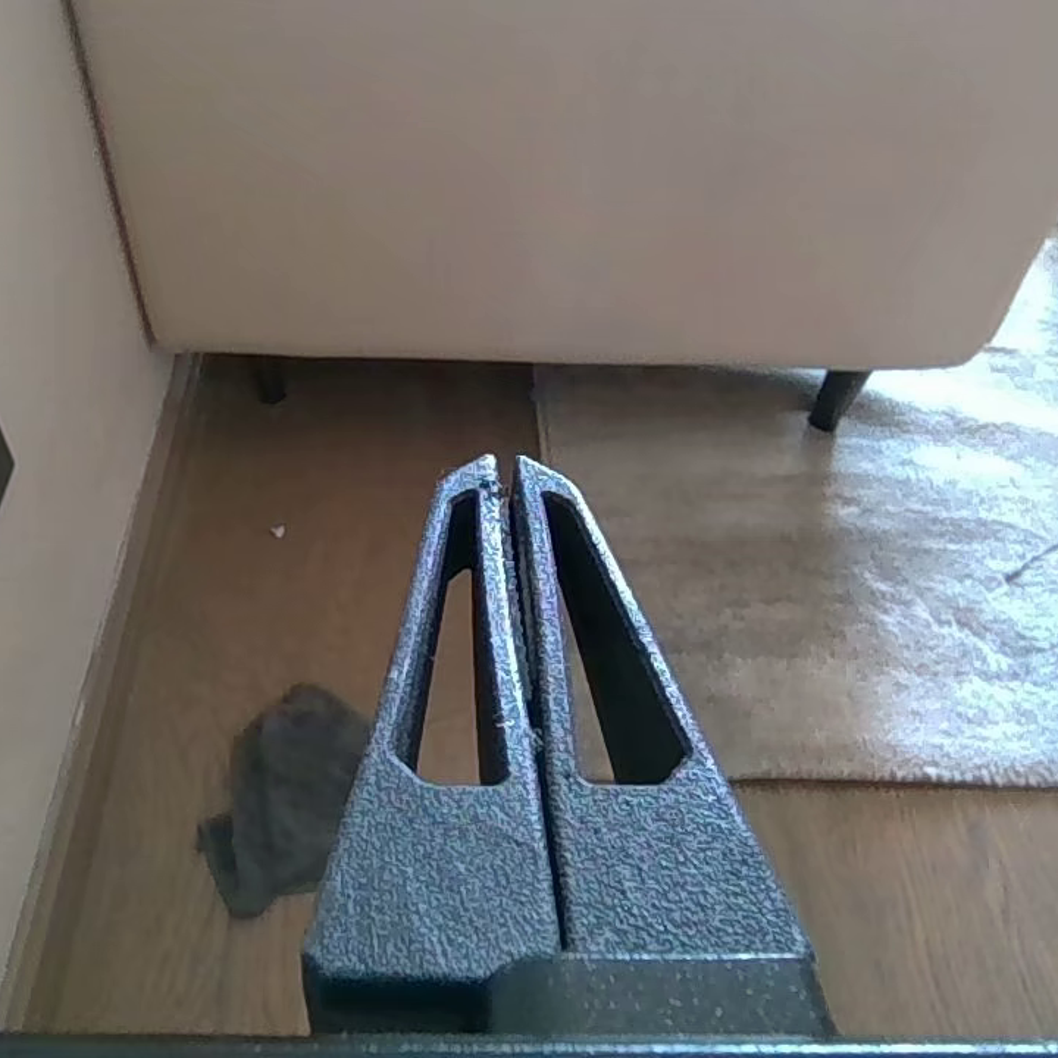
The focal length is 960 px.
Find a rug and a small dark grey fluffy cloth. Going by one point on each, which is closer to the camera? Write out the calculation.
Rug: at (1013, 589), depth ~ 96.5 cm
Small dark grey fluffy cloth: at (268, 842), depth ~ 78.5 cm
Comparison: 78.5 < 96.5
Closer: small dark grey fluffy cloth
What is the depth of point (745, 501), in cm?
103.1
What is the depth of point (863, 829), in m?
0.807
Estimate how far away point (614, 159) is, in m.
0.792
